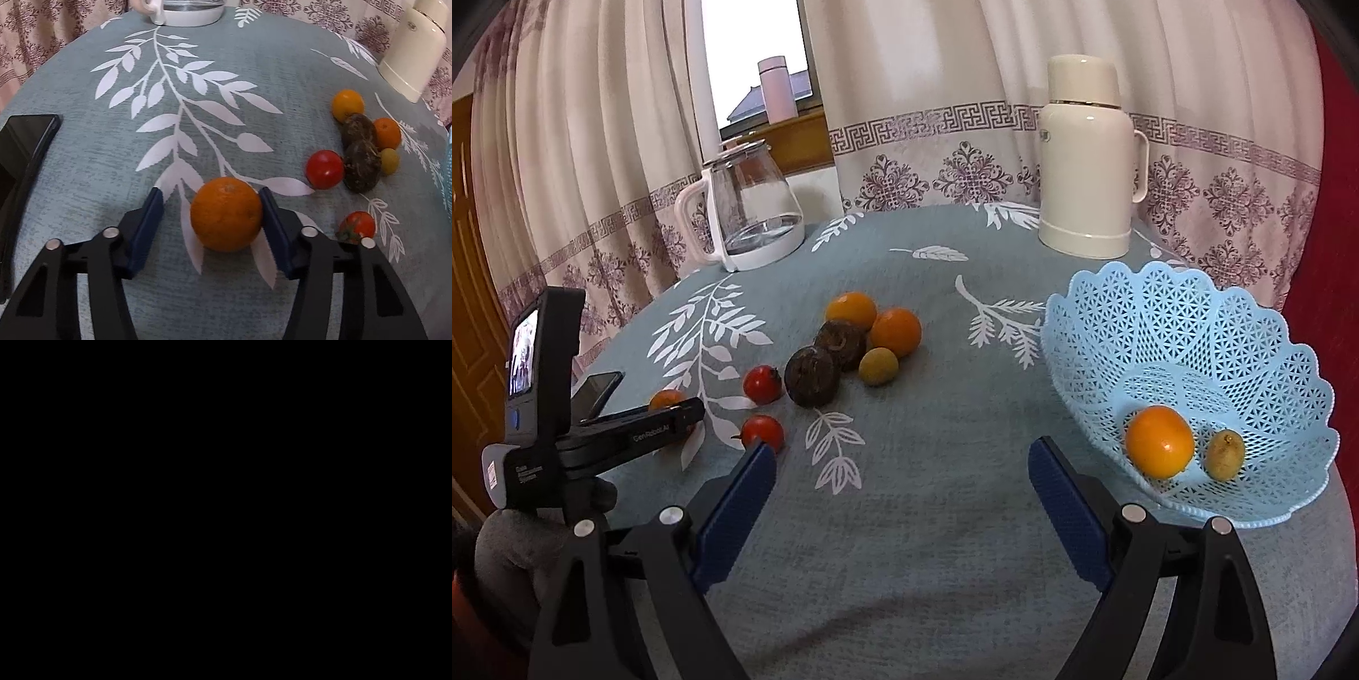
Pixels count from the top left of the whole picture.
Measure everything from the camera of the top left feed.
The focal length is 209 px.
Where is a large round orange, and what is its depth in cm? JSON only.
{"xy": [226, 213], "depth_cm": 9.1}
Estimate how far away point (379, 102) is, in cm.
22.5
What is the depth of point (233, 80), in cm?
21.3
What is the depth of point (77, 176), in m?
0.124
